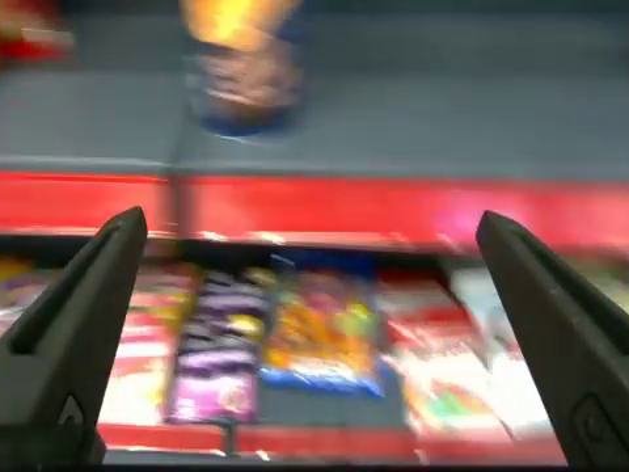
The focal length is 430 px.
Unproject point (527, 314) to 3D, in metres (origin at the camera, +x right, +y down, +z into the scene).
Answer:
(0.052, 0.019, 0.109)

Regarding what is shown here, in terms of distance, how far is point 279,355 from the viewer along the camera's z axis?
1.939ft

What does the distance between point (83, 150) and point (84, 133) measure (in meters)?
0.023

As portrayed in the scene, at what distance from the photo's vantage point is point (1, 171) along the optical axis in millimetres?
263

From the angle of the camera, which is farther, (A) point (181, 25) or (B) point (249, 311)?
(B) point (249, 311)

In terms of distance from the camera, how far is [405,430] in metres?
0.568

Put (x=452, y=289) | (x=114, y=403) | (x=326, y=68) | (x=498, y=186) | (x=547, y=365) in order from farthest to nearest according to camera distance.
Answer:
(x=452, y=289) → (x=114, y=403) → (x=326, y=68) → (x=498, y=186) → (x=547, y=365)

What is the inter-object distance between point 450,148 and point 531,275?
0.666 ft

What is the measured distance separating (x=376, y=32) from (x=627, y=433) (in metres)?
0.444

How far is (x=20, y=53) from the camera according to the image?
377 mm

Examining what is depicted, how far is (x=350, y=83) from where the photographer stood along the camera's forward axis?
0.362 metres

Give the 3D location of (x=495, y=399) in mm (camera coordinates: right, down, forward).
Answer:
(244, 222, 598)

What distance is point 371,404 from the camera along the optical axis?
58.0cm

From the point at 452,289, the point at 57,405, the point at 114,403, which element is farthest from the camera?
the point at 452,289

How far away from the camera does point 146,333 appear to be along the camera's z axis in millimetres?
593

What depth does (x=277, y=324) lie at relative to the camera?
2.049 ft

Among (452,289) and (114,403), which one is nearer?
(114,403)

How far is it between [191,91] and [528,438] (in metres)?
0.597

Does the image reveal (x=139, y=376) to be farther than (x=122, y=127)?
Yes

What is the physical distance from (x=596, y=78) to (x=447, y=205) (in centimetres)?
23.0

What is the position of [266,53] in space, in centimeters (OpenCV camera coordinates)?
(-2.9, -10.8, 25.5)

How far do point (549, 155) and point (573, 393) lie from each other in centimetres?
24.3

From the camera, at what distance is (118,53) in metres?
0.388
